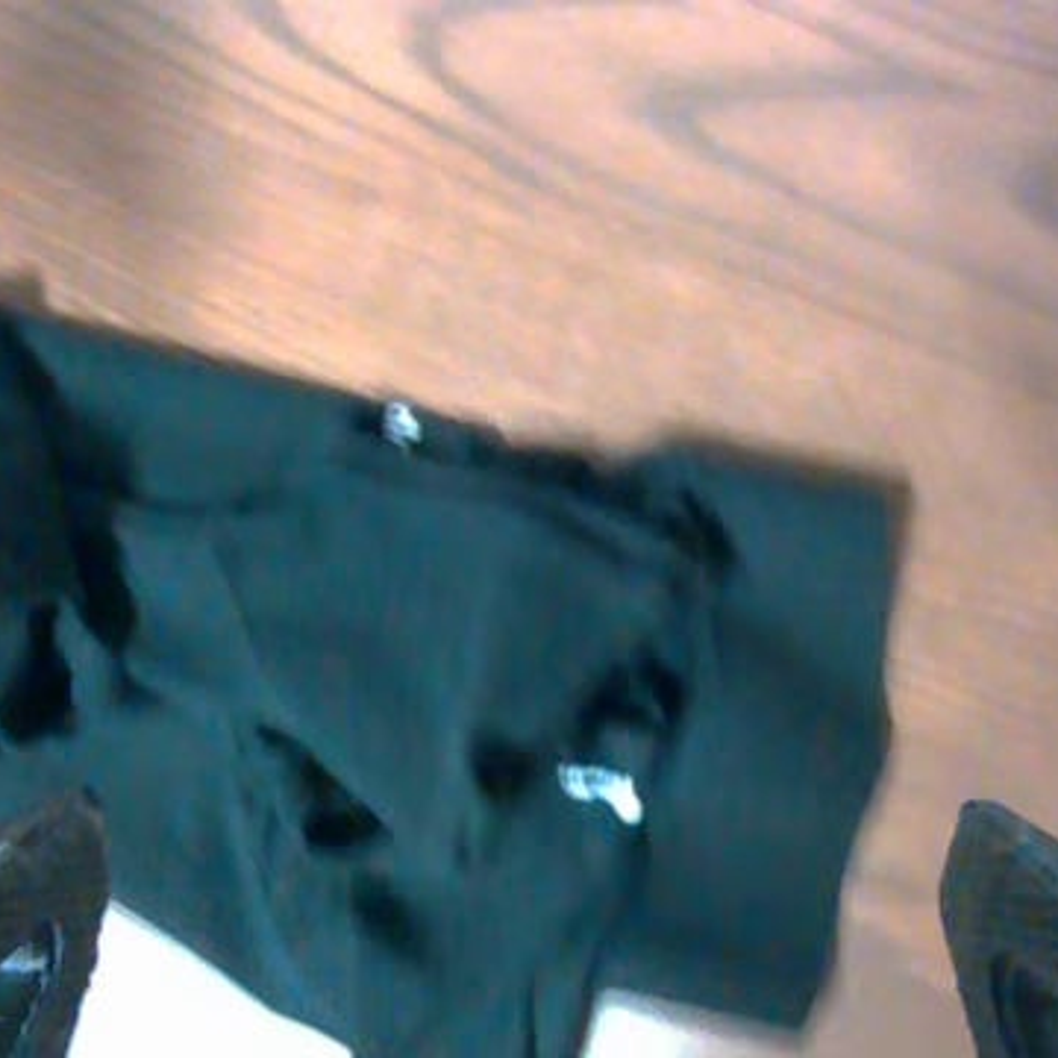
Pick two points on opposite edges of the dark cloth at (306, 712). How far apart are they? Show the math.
Physical size ~ 22.1 cm
Opposite edges: (249, 984), (373, 401)
Size in the image = sqrt((373 - 249)**2 + (984 - 401)**2) = 596 px
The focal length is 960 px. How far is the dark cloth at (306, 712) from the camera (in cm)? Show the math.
Distance from the camera = focal length * physical size / size in the image = 960 * 22.1 / 596 = 35.6 cm
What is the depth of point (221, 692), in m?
0.34
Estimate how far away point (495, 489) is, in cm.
32.2
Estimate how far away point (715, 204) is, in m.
0.35
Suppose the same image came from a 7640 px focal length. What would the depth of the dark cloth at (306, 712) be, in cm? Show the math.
Distance from the camera = focal length * physical size / size in the image = 7640 * 22.1 / 596 = 283.3 cm
